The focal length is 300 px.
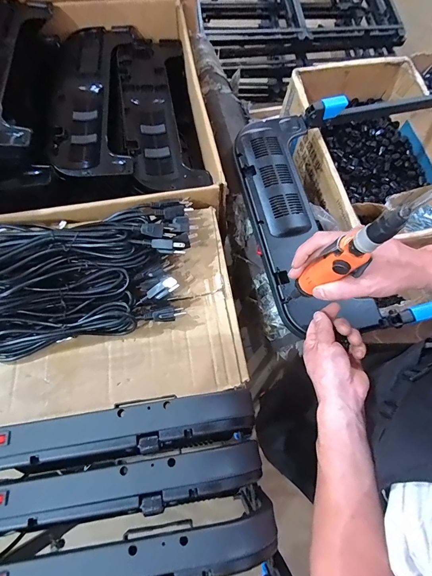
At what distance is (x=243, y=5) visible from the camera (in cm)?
180.0

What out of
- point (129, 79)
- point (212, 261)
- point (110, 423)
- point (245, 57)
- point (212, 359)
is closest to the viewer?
point (110, 423)

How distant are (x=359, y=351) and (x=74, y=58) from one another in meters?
0.89

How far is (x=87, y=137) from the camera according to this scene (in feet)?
2.15

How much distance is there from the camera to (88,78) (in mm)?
707

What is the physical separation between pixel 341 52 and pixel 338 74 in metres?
1.18

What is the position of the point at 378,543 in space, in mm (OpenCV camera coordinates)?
(177, 277, 329)

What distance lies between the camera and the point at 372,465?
1.234 ft

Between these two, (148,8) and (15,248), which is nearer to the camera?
(15,248)

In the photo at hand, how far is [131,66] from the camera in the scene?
2.462 ft

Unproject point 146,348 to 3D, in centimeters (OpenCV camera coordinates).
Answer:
(-11.7, 10.2, 51.2)

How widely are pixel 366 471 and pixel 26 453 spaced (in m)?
0.39

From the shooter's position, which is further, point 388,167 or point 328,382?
point 388,167

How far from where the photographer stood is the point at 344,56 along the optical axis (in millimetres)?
1704

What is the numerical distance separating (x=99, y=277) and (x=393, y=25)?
1.89 m

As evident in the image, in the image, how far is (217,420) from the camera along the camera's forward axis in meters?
0.34

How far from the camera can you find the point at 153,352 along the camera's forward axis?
0.51m

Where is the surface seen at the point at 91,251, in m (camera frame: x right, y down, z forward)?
(-0.197, -0.058, 0.482)

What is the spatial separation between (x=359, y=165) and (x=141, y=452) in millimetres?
903

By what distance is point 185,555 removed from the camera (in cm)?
29.9

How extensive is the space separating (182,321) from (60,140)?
18.67 inches

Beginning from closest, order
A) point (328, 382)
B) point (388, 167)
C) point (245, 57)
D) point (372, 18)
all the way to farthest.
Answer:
point (328, 382) < point (388, 167) < point (245, 57) < point (372, 18)

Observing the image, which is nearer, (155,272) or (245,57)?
(155,272)
